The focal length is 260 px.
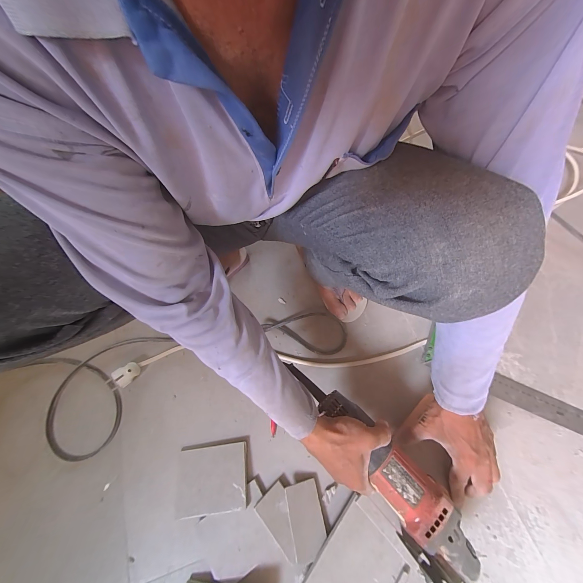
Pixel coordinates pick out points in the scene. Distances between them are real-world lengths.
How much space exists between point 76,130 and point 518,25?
0.869 ft

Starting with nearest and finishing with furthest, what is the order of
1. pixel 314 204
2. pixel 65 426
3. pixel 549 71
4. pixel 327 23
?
pixel 327 23 < pixel 549 71 < pixel 314 204 < pixel 65 426

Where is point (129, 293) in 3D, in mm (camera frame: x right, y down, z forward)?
(-162, 2, 255)

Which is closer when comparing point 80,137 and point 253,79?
point 80,137

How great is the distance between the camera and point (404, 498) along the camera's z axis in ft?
1.018

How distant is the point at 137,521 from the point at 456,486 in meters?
0.488

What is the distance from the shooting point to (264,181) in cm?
24.6

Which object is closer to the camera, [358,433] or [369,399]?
[358,433]

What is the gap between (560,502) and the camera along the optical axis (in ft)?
1.318

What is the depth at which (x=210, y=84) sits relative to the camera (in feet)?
0.457

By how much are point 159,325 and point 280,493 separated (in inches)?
13.35

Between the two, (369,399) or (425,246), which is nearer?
(425,246)

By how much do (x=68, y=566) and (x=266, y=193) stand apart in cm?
60.9

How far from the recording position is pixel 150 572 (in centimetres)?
38.2

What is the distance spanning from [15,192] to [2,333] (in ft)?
0.347

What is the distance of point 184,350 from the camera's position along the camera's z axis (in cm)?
52.6

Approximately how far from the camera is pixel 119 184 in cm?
18.7

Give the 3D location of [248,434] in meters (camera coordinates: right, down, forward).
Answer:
(-0.077, 0.255, 0.456)

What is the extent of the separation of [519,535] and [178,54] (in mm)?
691

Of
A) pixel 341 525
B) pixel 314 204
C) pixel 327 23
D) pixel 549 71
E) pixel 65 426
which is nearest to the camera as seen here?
pixel 327 23

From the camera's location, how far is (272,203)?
0.281 metres

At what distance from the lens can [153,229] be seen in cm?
21.6

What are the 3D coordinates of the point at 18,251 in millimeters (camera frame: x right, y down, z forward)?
(-224, -32, 209)
